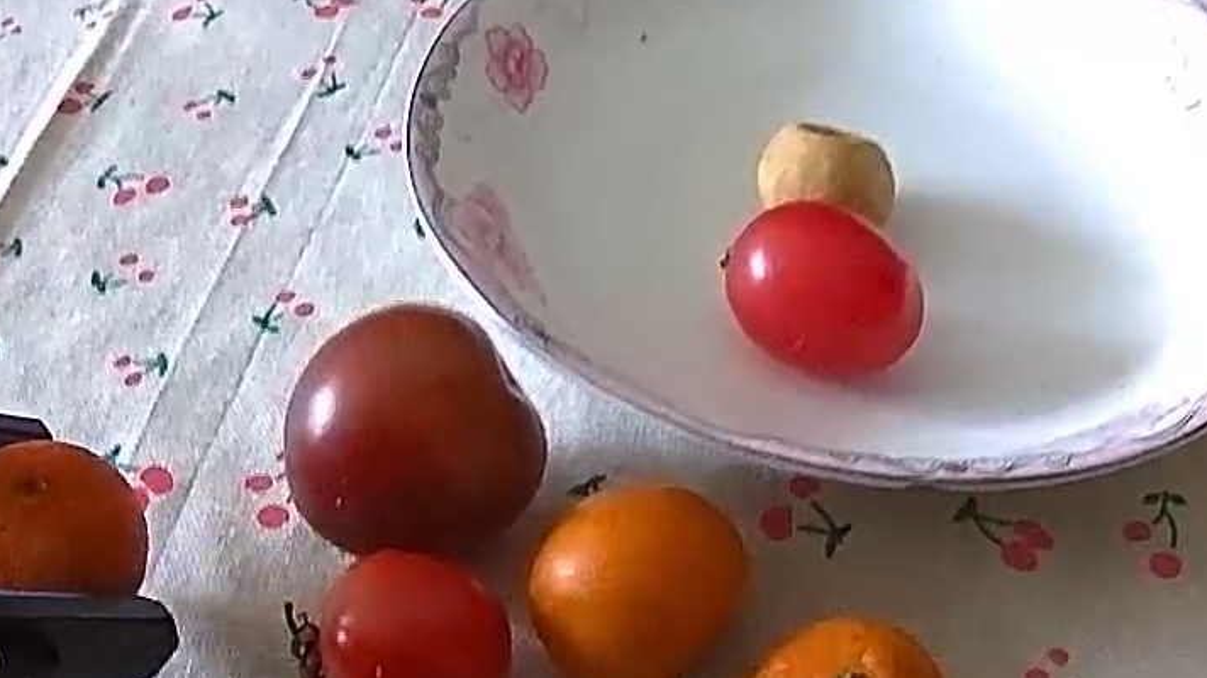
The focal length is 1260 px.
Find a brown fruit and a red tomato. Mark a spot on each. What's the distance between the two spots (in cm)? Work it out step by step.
Brown fruit: pixel (409, 441), depth: about 18.6 cm
Red tomato: pixel (824, 288), depth: about 20.0 cm
Difference across the image: about 7.2 cm
Depth difference = 20.0 - 18.6 = 1.4 cm
Distance = sqrt(difference across the image^2 + depth difference^2) = sqrt(7.2^2 + 1.4^2) = 7.3 cm
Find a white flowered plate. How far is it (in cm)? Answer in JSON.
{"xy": [1107, 188], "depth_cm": 23.3}
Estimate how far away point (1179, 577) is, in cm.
18.9
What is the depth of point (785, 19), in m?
0.27
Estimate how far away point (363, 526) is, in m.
0.19
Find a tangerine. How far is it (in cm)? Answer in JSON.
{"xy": [33, 517], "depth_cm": 17.4}
